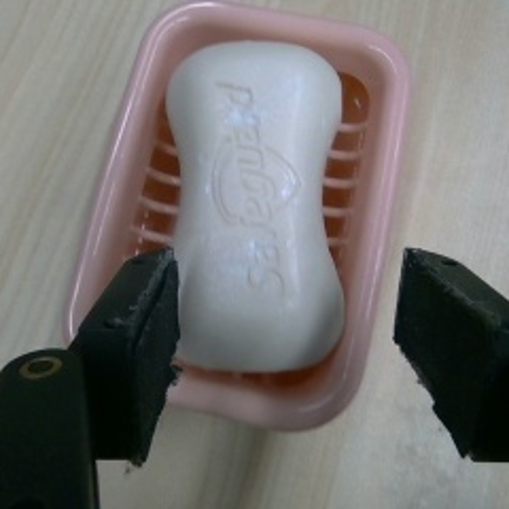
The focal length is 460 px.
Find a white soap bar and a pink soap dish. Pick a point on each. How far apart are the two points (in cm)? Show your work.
White soap bar: pixel (253, 90), depth ≈ 12.0 cm
Pink soap dish: pixel (293, 399), depth ≈ 12.4 cm
Offset across the image ≈ 8.3 cm
Depth offset = 12.4 - 12.0 = 0.4 cm
Straight-line distance = √(offset across the image² + depth offset²) = √(8.3² + 0.4²) = 8.3 cm
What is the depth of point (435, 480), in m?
0.15
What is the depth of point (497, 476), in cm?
14.7
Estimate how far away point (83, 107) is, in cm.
17.3
